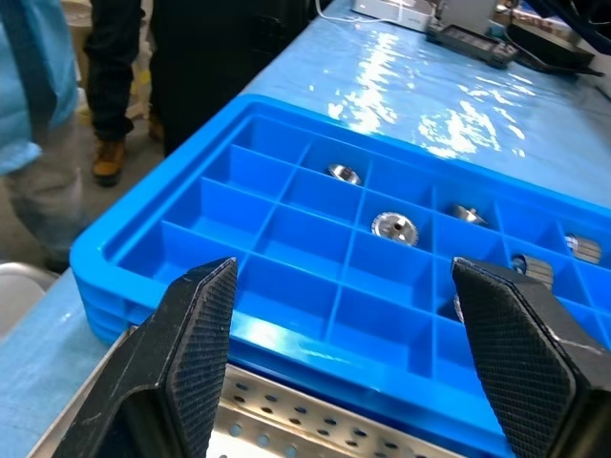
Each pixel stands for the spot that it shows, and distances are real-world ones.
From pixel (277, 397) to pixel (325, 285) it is 7 centimeters.
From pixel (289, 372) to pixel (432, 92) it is 57 centimeters.
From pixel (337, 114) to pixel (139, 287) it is 37 centimeters.
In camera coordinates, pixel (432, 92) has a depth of 60 centimeters.
